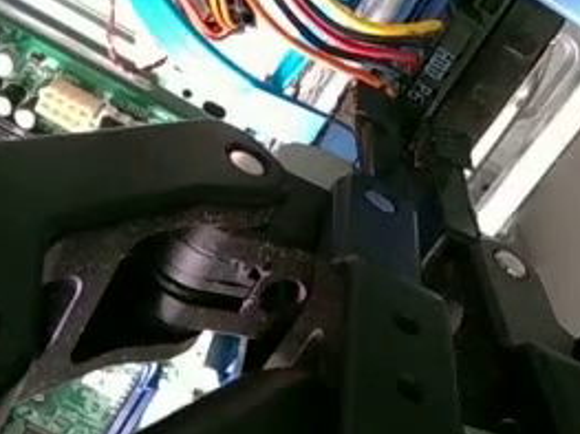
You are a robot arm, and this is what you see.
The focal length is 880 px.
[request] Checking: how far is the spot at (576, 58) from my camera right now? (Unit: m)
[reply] Measured from the camera, the spot at (576, 58) is 0.16 meters away.
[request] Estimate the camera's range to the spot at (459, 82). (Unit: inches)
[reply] The z-distance from the camera to the spot at (459, 82) is 6 inches.
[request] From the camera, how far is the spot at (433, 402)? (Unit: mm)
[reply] From the viewpoint of this photo, the spot at (433, 402) is 82 millimeters away.
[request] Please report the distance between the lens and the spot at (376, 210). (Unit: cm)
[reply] The z-distance from the camera to the spot at (376, 210) is 12 centimeters.
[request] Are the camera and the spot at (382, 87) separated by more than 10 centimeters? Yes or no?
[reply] Yes.
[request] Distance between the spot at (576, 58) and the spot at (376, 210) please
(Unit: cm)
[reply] In the real scene, the spot at (576, 58) and the spot at (376, 210) are separated by 6 centimeters, point to point.
